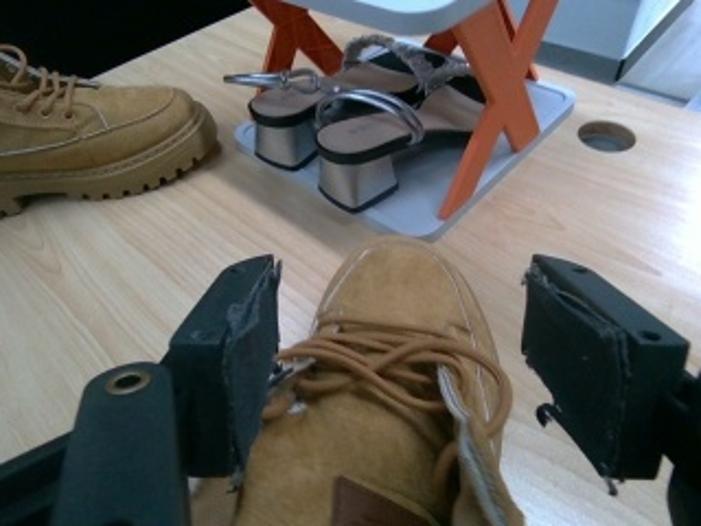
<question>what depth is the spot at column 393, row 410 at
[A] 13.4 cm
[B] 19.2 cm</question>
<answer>B</answer>
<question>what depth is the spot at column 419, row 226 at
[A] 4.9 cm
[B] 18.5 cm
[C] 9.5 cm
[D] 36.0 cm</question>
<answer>D</answer>
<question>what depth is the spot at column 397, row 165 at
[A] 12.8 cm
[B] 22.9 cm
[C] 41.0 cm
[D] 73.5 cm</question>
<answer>C</answer>
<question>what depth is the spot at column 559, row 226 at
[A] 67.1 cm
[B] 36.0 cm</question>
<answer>B</answer>
